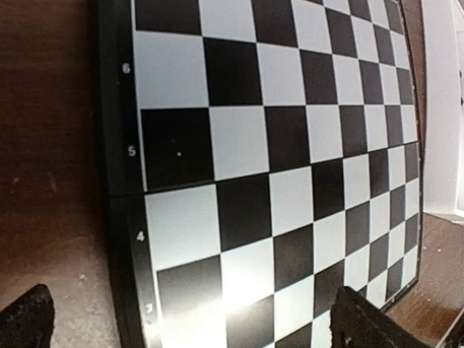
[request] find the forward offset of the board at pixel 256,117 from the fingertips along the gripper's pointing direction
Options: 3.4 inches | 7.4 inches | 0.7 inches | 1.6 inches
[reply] 3.4 inches
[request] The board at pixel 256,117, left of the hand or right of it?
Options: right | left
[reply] right
